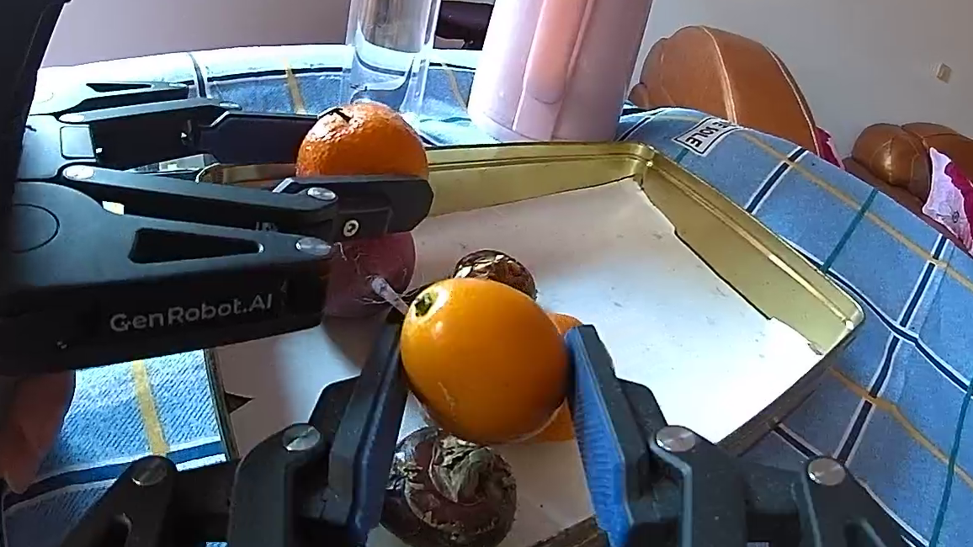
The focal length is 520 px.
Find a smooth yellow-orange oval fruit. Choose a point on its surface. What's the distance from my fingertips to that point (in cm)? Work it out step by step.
Where the fingertips would meet: at (486, 348), depth ≈ 12.9 cm
Smooth yellow-orange oval fruit: at (483, 357), depth ≈ 9.6 cm
Forward = object depth − fingertip depth = 9.6 − 12.9 = -3.3 cm
Right of the fingertips ≈ -0.1 cm
Down from the fingertips ≈ -0.7 cm
Distance = √(forward² + right² + down²) = √((-3.3)² + (-0.1)² + (-0.7)²) = 3.4 cm
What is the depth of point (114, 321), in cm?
7.0
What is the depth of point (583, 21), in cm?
32.4
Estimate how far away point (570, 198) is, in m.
0.333
